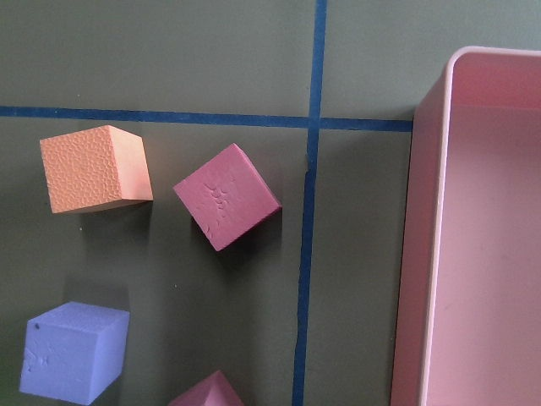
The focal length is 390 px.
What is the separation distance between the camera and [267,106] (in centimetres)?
35.8

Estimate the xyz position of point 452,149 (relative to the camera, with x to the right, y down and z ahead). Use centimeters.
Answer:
(15.9, -4.6, 34.4)

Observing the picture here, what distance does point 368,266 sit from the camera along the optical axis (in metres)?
0.352

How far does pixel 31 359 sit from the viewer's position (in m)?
0.314

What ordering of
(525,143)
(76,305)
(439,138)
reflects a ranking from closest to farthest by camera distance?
(439,138) → (525,143) → (76,305)

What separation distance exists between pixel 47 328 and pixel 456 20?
1.421ft

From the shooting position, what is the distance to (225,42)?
36.0 cm

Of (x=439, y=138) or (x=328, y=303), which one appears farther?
(x=328, y=303)

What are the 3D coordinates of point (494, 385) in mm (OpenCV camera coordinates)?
(196, 161, 342)

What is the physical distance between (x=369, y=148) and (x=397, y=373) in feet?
0.641

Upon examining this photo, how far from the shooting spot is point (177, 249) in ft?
1.198

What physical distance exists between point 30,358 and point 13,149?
19.6 cm

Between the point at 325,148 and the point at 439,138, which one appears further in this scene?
the point at 325,148

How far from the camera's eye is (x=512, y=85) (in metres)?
0.291

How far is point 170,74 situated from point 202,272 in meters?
0.187

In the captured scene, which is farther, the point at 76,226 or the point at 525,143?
the point at 76,226

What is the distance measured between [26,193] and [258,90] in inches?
9.58

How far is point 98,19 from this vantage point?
1.212ft

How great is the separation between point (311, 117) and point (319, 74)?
0.132 feet

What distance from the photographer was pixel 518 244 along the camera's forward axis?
34.0 centimetres

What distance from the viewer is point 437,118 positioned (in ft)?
0.862

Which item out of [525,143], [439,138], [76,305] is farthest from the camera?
[76,305]

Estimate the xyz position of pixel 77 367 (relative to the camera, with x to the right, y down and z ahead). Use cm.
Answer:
(-15.5, 13.3, 31.2)
